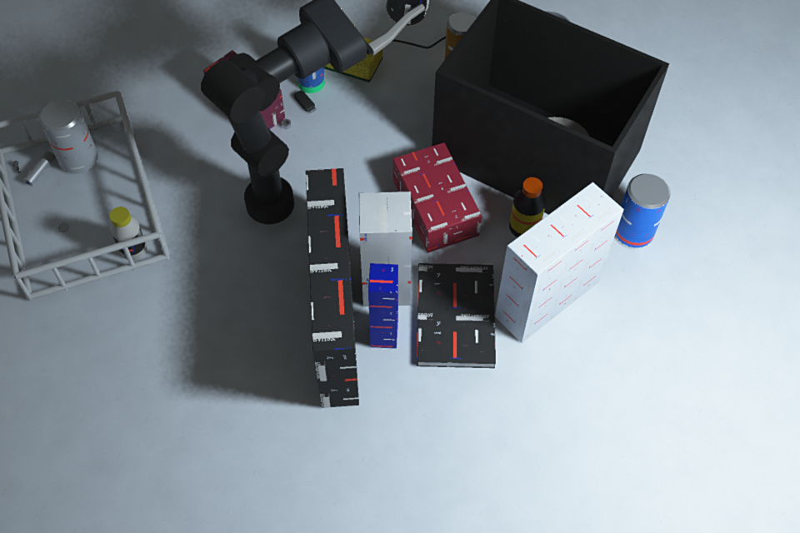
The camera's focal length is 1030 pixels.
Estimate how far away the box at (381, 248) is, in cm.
145.4
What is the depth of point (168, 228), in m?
1.679
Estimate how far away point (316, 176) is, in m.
1.498
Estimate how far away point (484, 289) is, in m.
1.604
